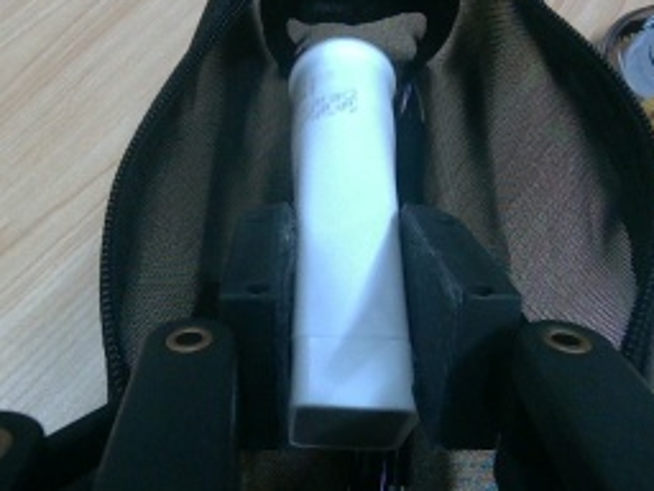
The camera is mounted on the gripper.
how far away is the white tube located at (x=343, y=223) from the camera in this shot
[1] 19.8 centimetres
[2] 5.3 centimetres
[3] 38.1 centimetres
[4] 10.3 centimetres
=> 4
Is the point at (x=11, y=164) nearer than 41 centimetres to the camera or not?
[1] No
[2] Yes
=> 2
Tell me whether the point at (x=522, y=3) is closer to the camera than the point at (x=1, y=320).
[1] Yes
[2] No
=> 1
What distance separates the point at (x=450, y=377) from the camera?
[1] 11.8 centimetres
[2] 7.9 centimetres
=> 2
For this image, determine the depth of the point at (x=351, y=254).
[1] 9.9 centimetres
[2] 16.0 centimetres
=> 1
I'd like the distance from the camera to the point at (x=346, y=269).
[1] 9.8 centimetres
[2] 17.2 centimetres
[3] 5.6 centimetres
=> 1
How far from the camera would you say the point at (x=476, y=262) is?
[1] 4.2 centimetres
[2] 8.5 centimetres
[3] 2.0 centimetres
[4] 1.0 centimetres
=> 2
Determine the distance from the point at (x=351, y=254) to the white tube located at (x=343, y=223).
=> 0.7 centimetres
